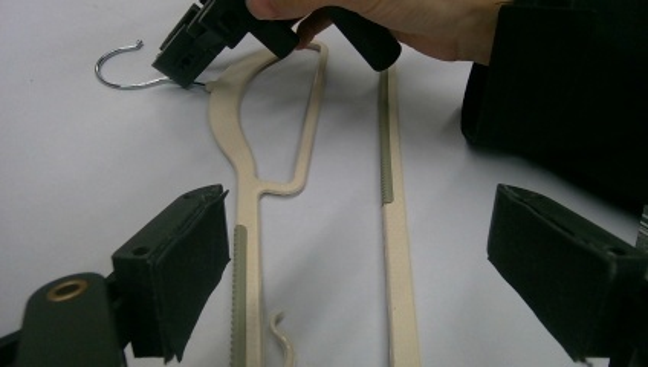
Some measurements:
Query: What's the distance from my viewpoint to the surface at x=239, y=204 (m)? Answer in a sentence.
Result: The surface at x=239, y=204 lies at roughly 0.168 m from the camera.
Query: How far does the camera sit from the surface at x=98, y=139 (m)? Answer in a sentence.
Result: The z-distance from the camera to the surface at x=98, y=139 is 0.184 m.
Query: Depth-wise, which is further back, the surface at x=23, y=262 or the surface at x=437, y=97? Answer in a sentence.
Result: Of the surface at x=23, y=262 and the surface at x=437, y=97, the more remote from the camera is the surface at x=437, y=97.
Query: I'm wondering how far the surface at x=98, y=139 is from the surface at x=515, y=173. Measure in m. Answer in a sentence.
Result: Going straight from the surface at x=515, y=173 to the surface at x=98, y=139 covers 0.250 m.
Query: Give me the range from the camera to the surface at x=515, y=173. Measure in m. Answer in a sentence.
Result: From the lens, the surface at x=515, y=173 is about 0.210 m away.
Query: Which of the surface at x=563, y=274 and the surface at x=257, y=46 is at the greater distance from the camera? Answer in a sentence.
Result: Of the surface at x=563, y=274 and the surface at x=257, y=46, the camera is farther from the surface at x=257, y=46.
Query: I'm wondering how far the surface at x=257, y=46 is from the surface at x=23, y=262. Measure in m. Answer in a sentence.
Result: From the surface at x=23, y=262 to the surface at x=257, y=46 it is 0.200 m.
